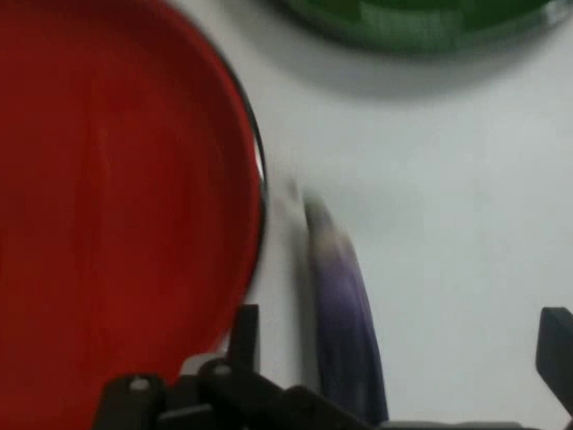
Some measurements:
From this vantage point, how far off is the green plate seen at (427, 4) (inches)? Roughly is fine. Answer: I'd say 13 in.
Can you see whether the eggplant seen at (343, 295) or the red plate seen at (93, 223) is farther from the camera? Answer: The red plate, it's more distant.
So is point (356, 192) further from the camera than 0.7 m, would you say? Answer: No.
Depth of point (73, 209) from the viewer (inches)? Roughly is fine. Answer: It's roughly 13 in from the lens.
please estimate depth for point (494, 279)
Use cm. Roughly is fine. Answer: It's 32 cm away.
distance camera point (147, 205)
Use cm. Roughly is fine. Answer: That's 33 cm.
